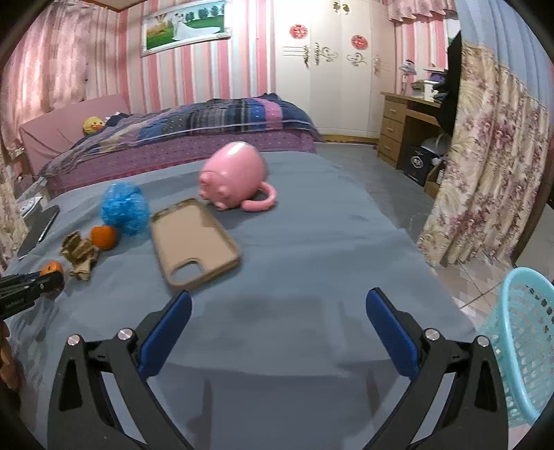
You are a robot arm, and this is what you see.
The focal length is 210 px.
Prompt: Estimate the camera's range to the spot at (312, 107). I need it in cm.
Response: 221.6 cm

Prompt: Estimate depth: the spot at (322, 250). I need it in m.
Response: 0.208 m

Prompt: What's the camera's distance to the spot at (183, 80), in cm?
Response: 226.4 cm

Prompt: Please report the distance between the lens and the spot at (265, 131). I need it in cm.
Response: 103.6 cm

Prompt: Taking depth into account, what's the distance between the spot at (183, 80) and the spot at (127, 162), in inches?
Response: 84.1 in

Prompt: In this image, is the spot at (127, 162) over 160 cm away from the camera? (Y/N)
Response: N

